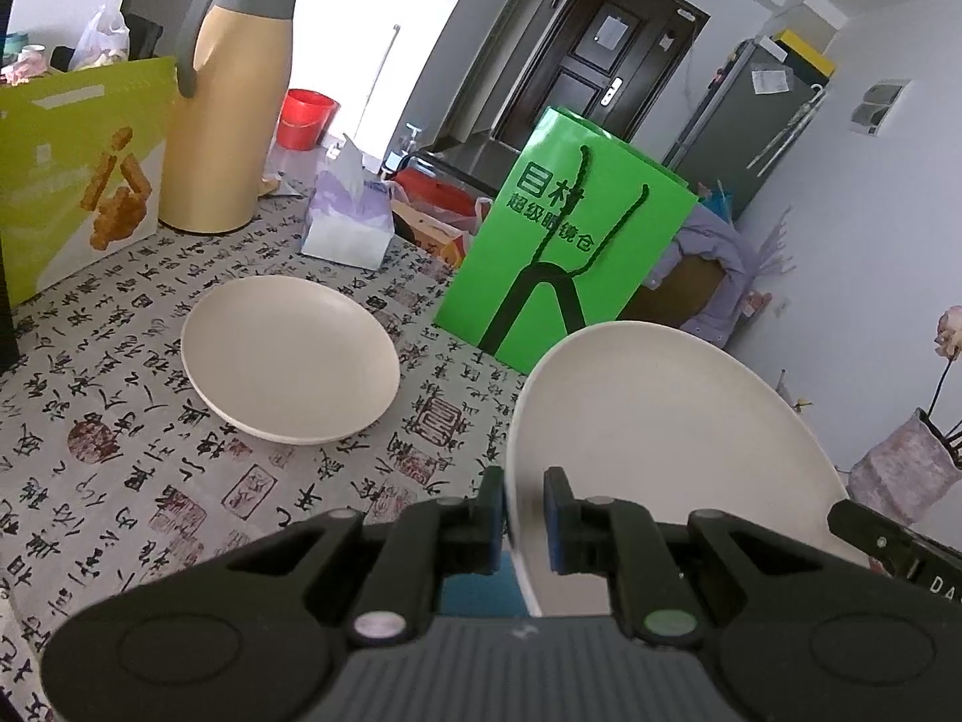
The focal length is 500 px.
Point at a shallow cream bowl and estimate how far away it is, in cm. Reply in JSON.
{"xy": [288, 356], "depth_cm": 43.4}
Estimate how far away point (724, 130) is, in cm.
270.5
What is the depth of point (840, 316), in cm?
150.1
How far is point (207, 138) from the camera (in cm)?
41.6
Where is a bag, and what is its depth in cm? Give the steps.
Position in the image: (566, 253)
Opposite edges: (490, 209), (632, 295)
Apparent size = sqrt((632 - 490)^2 + (295 - 209)^2) = 166 px
Physical size: about 17.8 cm
Distance = focal length * physical size / apparent size = 500 * 17.8 / 166 = 53.6 cm
